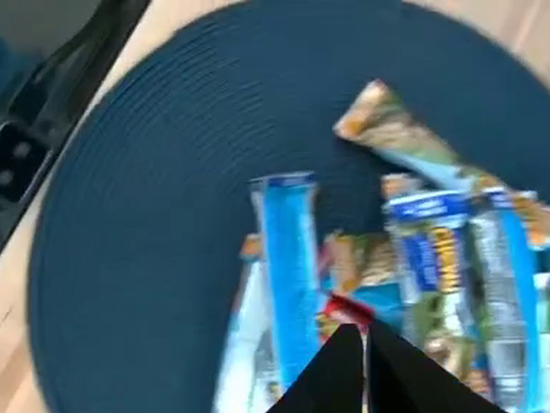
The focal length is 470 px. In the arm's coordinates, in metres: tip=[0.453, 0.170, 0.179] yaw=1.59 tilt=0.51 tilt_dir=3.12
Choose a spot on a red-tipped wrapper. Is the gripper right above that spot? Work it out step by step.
Red-tipped wrapper: at (344, 309)
Where the gripper would land: (327, 336)
Offset right in the picture ≈ 0.009 m
Offset up in the picture ≈ 0.016 m
Picture right, in the arm's axes = (cos(yaw), sin(yaw)) = (cos(1.59), sin(1.59)) = (-0.019, 1.000)
Picture up, in the arm's axes = (-sin(yaw), cos(yaw)) = (-1.000, -0.019)
Move = offset right × picture right + offset up × picture up = 0.009 × (-0.019, 1.000) + 0.016 × (-1.000, -0.019) = (-0.016, 0.009) m
New position = tip + move = (0.453, 0.170) + (-0.016, 0.009) = (0.437, 0.179) m
Length of the move = √((-0.016)² + 0.009²) = 0.018 m
Lined up (within 0.02 m)? 0.018 < 0.02, so yes
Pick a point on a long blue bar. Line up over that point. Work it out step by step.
Long blue bar: at (285, 275)
Where the gripper would land: (327, 336)
Offset right in the picture ≈ -0.025 m
Offset up in the picture ≈ 0.035 m
Picture right, in the arm's axes = (cos(yaw), sin(yaw)) = (cos(1.59), sin(1.59)) = (-0.019, 1.000)
Picture up, in the arm's axes = (-sin(yaw), cos(yaw)) = (-1.000, -0.019)
Move = offset right × picture right + offset up × picture up = -0.025 × (-0.019, 1.000) + 0.035 × (-1.000, -0.019) = (-0.035, -0.026) m
New position = tip + move = (0.453, 0.170) + (-0.035, -0.026) = (0.418, 0.144) m
Length of the move = √((-0.035)² + (-0.026)²) = 0.044 m
Lined up before the move (within 0.02 m)? 0.044 ≥ 0.02, so no
